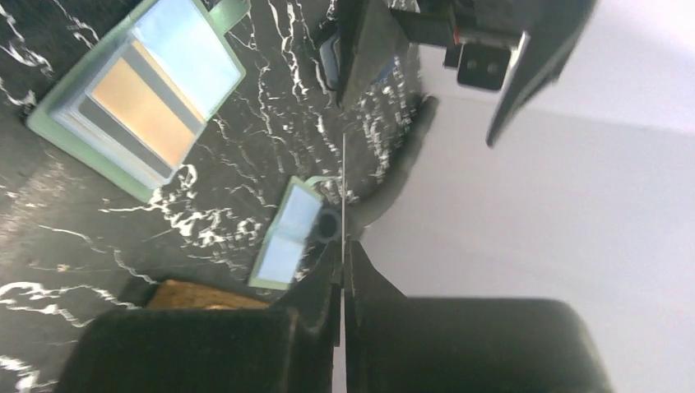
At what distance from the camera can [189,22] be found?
28.6cm

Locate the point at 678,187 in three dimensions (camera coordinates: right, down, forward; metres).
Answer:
(0.651, -0.019, 0.693)

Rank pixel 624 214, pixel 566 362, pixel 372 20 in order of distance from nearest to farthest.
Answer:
1. pixel 566 362
2. pixel 372 20
3. pixel 624 214

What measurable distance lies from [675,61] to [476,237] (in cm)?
47.0

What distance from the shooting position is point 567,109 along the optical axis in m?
0.819

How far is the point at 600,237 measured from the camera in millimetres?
685

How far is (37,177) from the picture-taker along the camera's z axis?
9.19 inches

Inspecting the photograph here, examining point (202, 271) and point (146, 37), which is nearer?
point (146, 37)

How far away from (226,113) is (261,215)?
0.148 meters

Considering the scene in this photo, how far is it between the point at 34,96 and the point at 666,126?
1014 millimetres

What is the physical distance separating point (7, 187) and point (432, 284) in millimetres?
661

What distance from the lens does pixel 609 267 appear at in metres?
0.655

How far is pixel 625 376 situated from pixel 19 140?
81.4 cm

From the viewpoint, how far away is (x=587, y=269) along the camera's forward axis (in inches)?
26.11

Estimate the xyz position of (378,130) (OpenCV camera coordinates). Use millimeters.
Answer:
(63, -134, 725)

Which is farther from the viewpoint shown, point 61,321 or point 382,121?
point 382,121

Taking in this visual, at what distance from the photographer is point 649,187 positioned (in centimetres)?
70.5

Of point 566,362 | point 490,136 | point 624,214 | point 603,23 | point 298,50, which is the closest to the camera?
point 566,362

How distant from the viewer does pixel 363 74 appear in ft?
0.756

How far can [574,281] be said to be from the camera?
2.159 ft

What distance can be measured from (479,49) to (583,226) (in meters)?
0.570

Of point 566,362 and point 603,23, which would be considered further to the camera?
point 603,23

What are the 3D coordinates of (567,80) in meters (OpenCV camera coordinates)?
(0.470, -0.249, 0.757)
